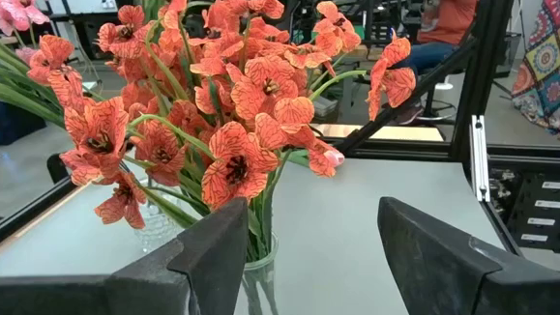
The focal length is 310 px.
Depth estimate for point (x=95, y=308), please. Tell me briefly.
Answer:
About 0.036 m.
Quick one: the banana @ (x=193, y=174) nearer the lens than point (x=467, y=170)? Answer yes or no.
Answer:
I'd need a view that shows the banana, and this one doesn't.
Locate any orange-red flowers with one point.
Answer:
(x=234, y=127)
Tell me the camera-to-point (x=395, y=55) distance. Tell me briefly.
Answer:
About 0.126 m.
